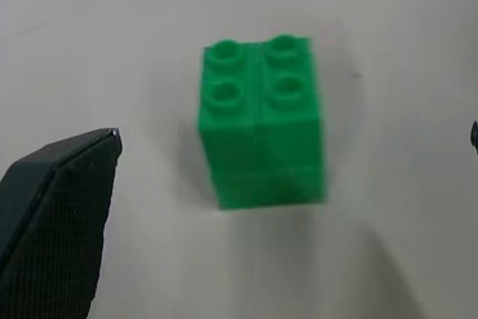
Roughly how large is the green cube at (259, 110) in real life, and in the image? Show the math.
Physical size ≈ 4.7 cm
Edges: (254, 43), (266, 206)
Apparent size = sqrt((266 - 254)^2 + (206 - 43)^2) = 163 px
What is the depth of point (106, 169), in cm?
9.3
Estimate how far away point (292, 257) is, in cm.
13.9
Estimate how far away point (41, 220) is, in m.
0.066
